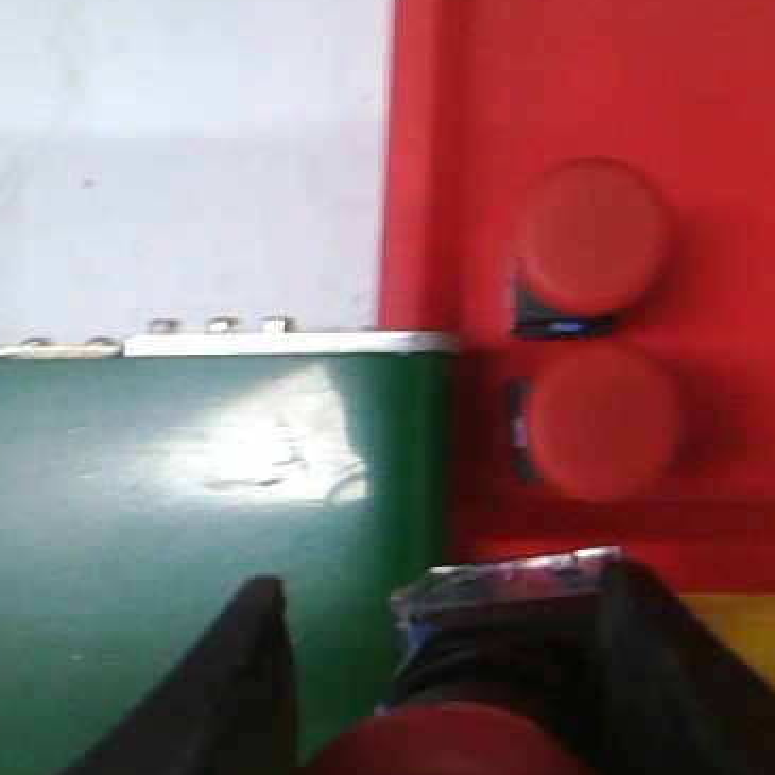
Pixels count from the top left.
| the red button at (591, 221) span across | 3.5 centimeters |
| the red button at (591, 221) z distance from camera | 24.5 centimeters |
